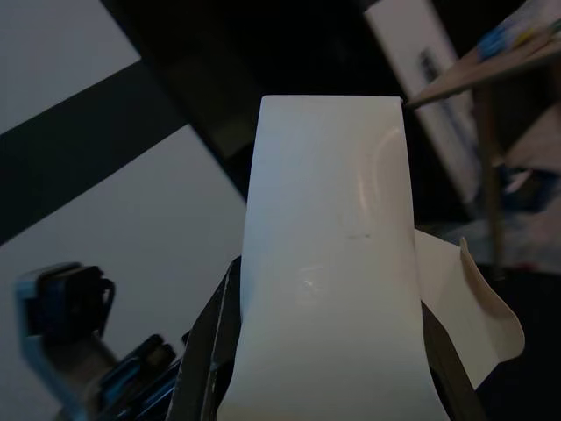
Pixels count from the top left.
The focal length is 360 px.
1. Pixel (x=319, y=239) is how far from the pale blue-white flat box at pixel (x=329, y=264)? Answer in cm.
0.5 centimetres
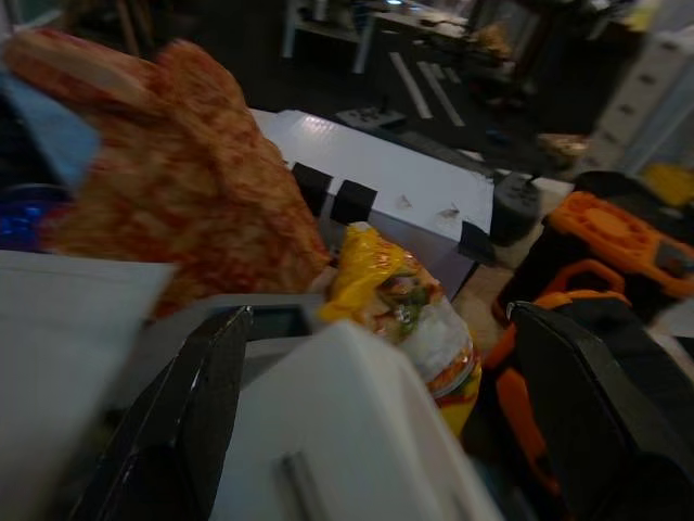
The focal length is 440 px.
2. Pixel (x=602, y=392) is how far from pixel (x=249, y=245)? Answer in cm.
22.0 centimetres
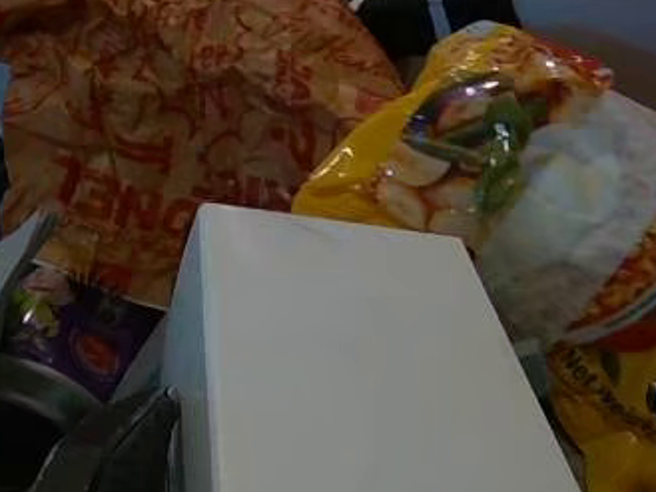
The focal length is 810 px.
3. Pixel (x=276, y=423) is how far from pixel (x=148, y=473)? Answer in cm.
1.8 centimetres
